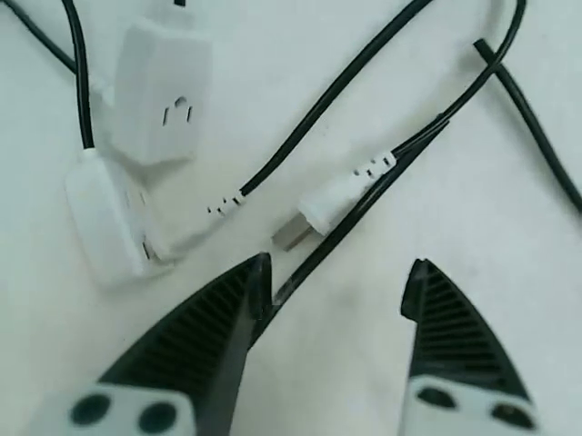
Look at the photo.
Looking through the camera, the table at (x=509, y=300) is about 14.7 cm away.
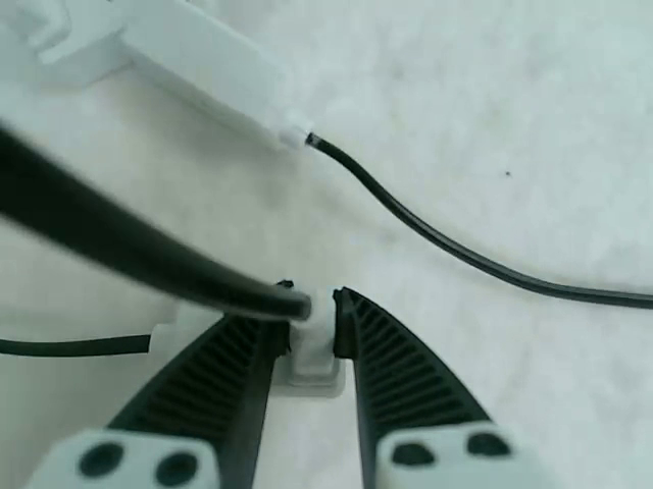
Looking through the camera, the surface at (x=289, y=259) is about 14.7 cm away.
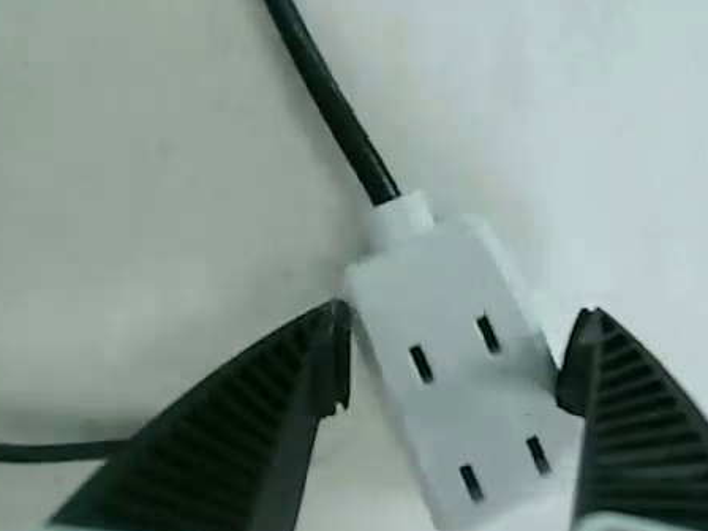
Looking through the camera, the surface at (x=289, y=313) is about 13.2 cm away.
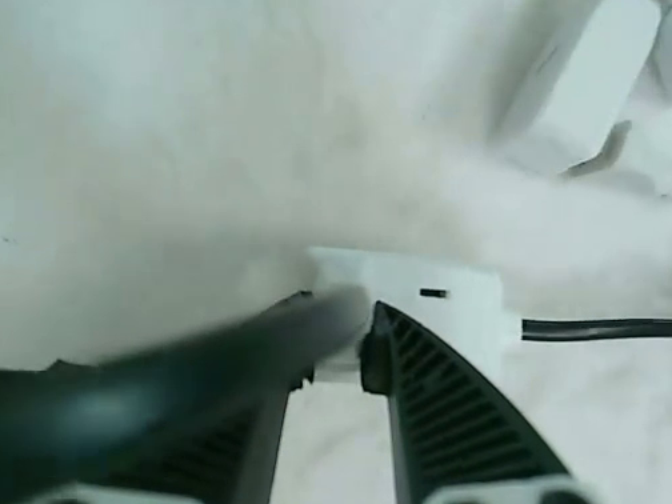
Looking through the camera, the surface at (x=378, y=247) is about 16.6 cm away.
